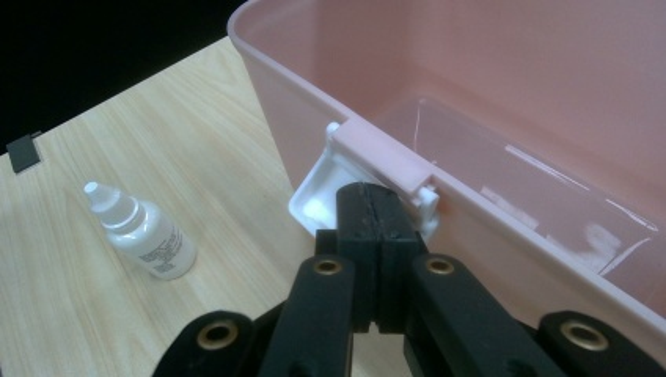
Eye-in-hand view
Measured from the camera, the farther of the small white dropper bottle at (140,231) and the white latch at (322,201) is the small white dropper bottle.
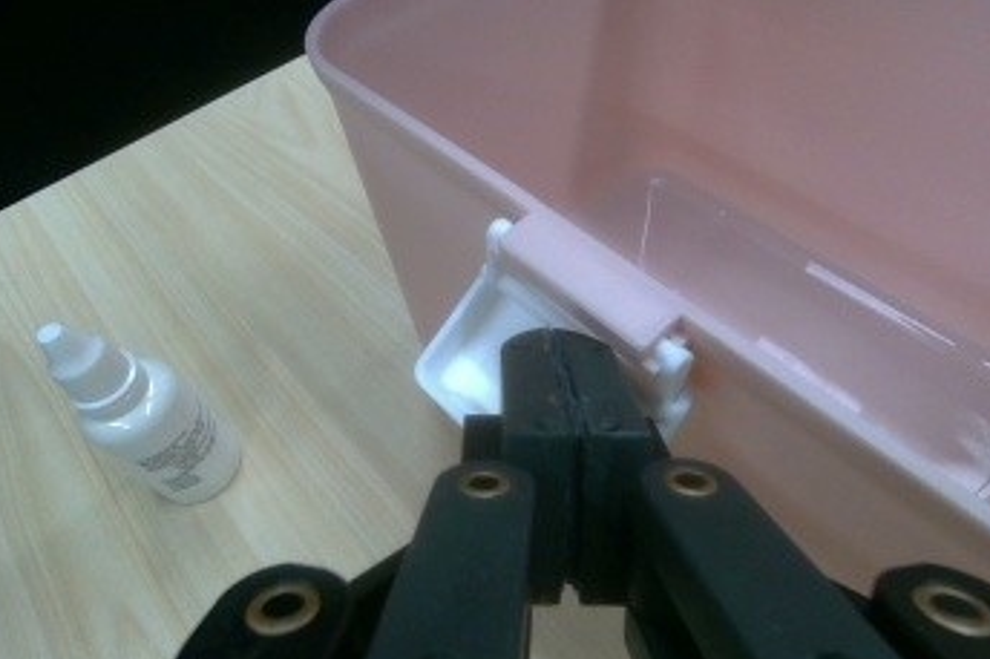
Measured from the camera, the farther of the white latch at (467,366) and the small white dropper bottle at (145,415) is the small white dropper bottle.
